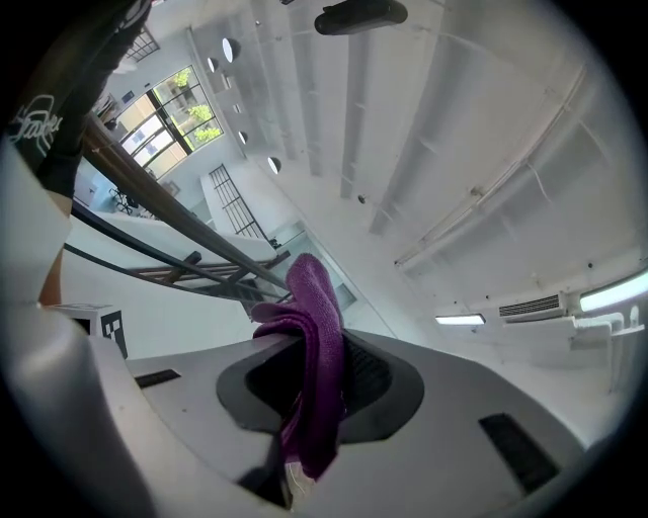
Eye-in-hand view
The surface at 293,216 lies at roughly 502 cm from the camera.
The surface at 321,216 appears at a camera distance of 486 cm.
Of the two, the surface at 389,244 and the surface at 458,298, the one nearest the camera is the surface at 458,298.
